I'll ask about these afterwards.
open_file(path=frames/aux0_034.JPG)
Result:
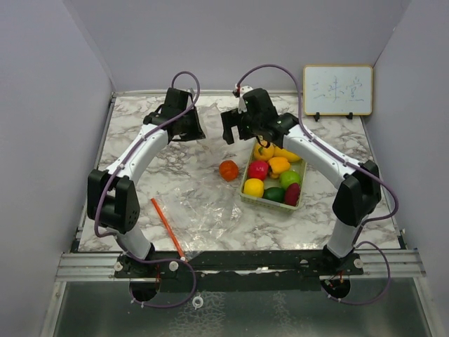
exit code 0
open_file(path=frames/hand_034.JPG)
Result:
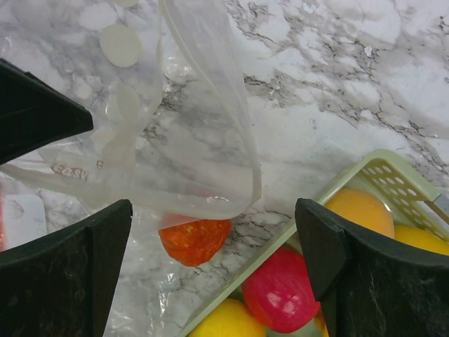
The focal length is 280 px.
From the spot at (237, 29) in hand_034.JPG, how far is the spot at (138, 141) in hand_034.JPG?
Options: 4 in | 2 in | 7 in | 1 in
7 in
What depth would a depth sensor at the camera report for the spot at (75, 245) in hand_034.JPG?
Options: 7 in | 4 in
4 in
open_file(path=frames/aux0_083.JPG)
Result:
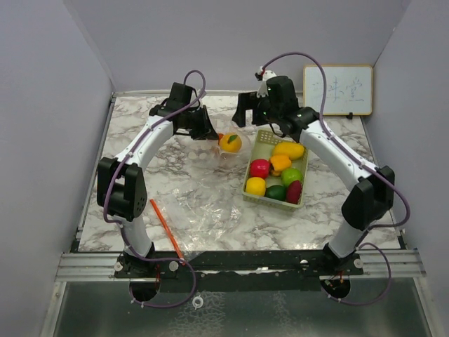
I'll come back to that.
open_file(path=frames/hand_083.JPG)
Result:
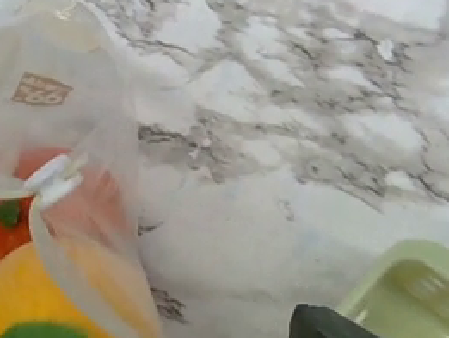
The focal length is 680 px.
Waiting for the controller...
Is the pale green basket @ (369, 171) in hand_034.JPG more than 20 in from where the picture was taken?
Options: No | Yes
No
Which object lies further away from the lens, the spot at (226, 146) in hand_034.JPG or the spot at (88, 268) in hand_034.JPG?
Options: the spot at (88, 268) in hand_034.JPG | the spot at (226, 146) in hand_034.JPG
the spot at (226, 146) in hand_034.JPG
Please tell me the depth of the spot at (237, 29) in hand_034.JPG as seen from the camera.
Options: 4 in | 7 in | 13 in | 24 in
13 in
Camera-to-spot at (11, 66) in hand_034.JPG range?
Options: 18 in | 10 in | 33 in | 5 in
5 in
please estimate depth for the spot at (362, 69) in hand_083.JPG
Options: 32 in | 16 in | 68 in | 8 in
16 in
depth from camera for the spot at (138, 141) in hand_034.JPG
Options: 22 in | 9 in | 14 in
14 in
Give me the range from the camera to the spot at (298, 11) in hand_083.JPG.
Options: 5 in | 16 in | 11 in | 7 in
16 in
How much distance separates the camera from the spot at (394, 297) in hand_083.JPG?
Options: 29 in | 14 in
14 in
